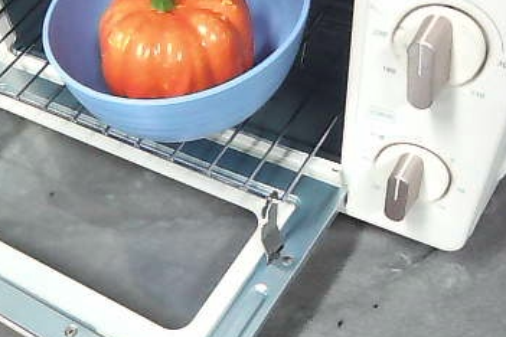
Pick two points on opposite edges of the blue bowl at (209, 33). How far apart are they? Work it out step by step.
True size ~ 12.8 cm
Edges: (43, 33), (302, 33)
Size in the image = 302 - 43 = 259 px
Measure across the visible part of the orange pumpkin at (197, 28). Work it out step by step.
True size ~ 7.6 cm
Edges: (100, 41), (250, 22)
Size in the image = sqrt((250 - 100)**2 + (41 - 22)**2) = 151 px
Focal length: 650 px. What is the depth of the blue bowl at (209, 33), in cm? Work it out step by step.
Depth = focal length * true size / size in the image = 650 * 12.8 / 259 = 32.1 cm
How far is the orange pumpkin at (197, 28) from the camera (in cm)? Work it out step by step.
Depth = focal length * true size / size in the image = 650 * 7.6 / 151 = 32.7 cm
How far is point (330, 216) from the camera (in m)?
0.35
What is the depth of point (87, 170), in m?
0.47
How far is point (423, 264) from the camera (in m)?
0.38
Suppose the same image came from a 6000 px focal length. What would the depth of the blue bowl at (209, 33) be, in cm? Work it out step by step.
Depth = focal length * true size / size in the image = 6000 * 12.8 / 259 = 296.5 cm
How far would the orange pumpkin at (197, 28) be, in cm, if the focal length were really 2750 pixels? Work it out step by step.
Depth = focal length * true size / size in the image = 2750 * 7.6 / 151 = 138.4 cm
